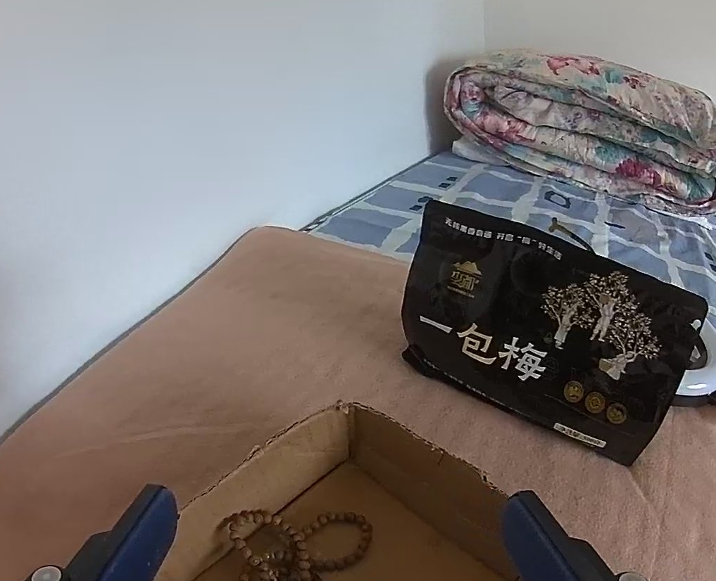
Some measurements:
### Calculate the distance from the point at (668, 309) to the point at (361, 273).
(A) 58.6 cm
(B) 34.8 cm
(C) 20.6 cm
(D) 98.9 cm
(B) 34.8 cm

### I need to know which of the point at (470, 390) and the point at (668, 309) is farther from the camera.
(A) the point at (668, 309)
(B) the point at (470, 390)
(B) the point at (470, 390)

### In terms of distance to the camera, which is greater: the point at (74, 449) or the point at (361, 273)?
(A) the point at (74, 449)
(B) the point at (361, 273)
(B) the point at (361, 273)

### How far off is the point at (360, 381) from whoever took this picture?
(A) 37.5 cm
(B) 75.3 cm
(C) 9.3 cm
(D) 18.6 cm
(A) 37.5 cm

